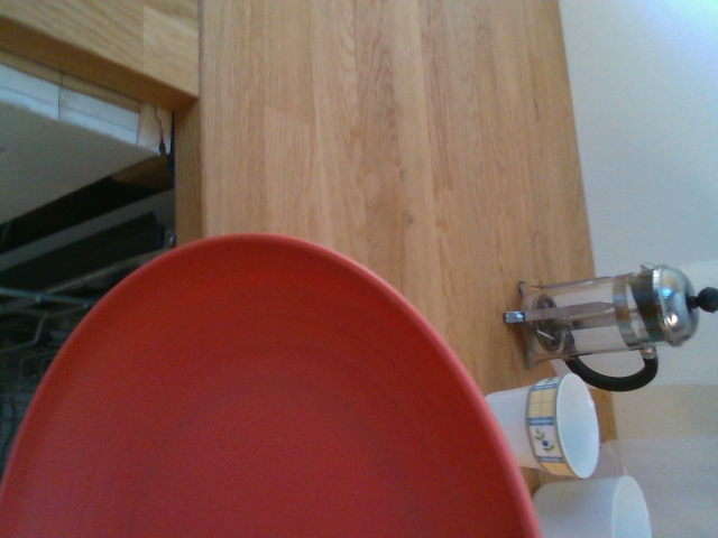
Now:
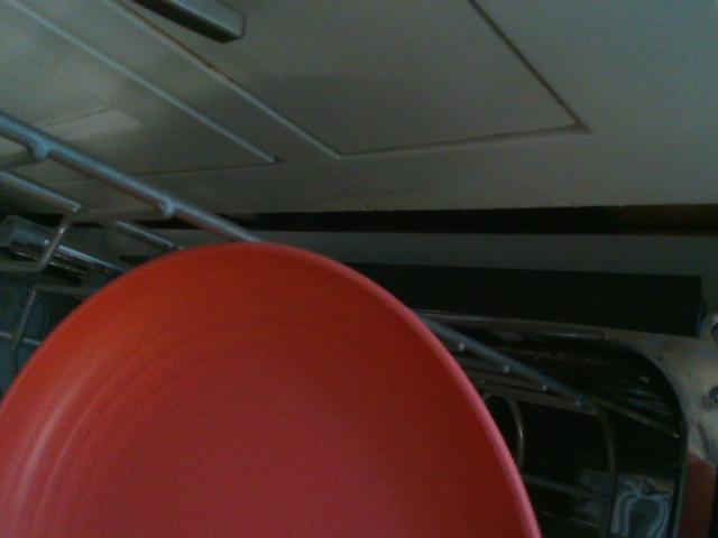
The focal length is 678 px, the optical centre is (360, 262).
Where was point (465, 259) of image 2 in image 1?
[70, 238]
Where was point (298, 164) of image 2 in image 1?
out of view
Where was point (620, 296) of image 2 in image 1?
[131, 232]
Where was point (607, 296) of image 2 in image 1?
[127, 234]
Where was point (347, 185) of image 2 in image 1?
out of view
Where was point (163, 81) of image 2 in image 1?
out of view
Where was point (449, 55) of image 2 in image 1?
out of view
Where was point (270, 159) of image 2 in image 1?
out of view
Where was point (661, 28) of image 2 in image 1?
out of view
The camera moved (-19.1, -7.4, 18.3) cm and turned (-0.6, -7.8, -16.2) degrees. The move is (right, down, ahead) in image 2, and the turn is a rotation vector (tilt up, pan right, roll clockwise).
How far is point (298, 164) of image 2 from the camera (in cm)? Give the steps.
Same point in image 1: out of view, so can't triangulate
Depth by eye ≈ 36.2 cm
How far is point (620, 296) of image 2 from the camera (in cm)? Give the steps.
Same point in image 1: (131, 232)
Lens distortion: small
Corrected for the turn = (131, 232) rotated by (0.6, 7.8, 16.2) degrees = (246, 178)
Shift in x = 246 − 620 = -374 px
Pixels from centre = 246 − 360 = -114 px
Depth = (focal length × move right − pixels from centre × move ahead) / shift = (678 × (-19.1) − (-114) × 18.3) / (-374) = (-12949.8 − (-2086.2)) / (-374) = -10863.6 / (-374) = 29.0 cm
